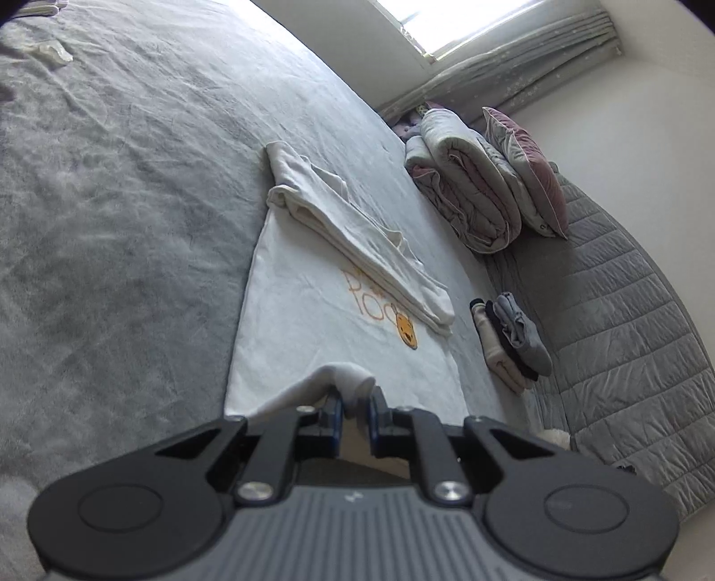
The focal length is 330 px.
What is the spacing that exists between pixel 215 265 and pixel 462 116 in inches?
104.13

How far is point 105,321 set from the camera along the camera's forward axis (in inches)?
5.54

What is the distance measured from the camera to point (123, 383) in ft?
0.446

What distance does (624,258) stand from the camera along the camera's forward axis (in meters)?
0.964

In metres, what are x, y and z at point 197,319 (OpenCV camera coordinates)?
(-0.096, 0.003, 0.192)

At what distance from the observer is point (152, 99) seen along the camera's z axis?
0.782 ft

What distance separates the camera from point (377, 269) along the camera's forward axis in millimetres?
413

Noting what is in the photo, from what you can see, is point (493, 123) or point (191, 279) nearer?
point (191, 279)

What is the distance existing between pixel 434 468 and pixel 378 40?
8.777 feet

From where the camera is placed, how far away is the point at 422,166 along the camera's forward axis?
1.080 meters

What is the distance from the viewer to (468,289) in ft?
2.781

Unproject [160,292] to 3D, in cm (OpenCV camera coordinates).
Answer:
(-11.5, -1.3, 17.6)

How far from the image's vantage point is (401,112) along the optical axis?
2.077 metres

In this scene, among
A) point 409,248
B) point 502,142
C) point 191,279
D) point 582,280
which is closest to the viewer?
point 191,279

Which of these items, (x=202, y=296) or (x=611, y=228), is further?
(x=611, y=228)

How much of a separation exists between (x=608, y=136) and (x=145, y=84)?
2208 millimetres

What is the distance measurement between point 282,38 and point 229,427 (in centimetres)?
130.2

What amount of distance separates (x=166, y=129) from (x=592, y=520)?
36.0cm

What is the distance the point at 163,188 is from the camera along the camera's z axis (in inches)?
8.40

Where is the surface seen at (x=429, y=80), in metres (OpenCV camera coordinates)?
(0.582, -1.765, 2.020)

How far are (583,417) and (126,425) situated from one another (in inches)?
40.82

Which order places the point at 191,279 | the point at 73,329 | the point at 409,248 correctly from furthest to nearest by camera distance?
the point at 409,248 > the point at 191,279 > the point at 73,329

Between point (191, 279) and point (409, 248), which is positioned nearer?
point (191, 279)
